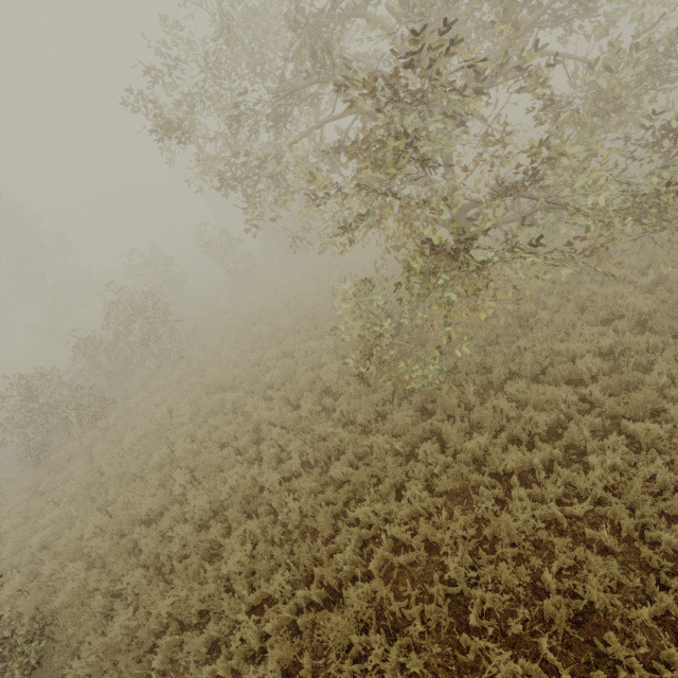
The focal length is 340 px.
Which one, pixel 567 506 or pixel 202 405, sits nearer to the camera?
pixel 567 506

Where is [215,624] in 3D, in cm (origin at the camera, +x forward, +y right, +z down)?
(585, -213, 492)

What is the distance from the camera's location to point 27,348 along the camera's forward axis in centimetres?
2773

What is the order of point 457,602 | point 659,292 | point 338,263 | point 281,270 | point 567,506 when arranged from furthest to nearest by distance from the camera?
1. point 281,270
2. point 338,263
3. point 659,292
4. point 567,506
5. point 457,602

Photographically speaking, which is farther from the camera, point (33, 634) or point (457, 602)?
point (33, 634)

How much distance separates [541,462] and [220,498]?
21.8ft

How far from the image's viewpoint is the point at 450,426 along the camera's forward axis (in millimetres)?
7398

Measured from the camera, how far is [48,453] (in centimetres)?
1234

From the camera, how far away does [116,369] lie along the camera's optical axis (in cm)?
1521

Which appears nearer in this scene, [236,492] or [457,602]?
[457,602]

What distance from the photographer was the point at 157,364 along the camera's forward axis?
606 inches

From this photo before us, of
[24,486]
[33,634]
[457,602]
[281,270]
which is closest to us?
[457,602]

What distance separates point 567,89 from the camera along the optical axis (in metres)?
35.0

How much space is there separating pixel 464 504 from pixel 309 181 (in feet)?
19.8

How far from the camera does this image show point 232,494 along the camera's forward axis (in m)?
7.89

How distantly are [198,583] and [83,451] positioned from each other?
8292mm

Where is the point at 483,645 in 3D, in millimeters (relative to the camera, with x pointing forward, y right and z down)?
(4227, 1803, 3824)

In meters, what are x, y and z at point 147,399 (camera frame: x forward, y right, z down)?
(13.46, -7.59, 2.42)

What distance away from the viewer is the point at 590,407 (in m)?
6.75

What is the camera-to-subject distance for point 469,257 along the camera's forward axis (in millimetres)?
4395

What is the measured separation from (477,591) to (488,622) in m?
0.36

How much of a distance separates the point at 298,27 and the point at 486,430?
937 cm
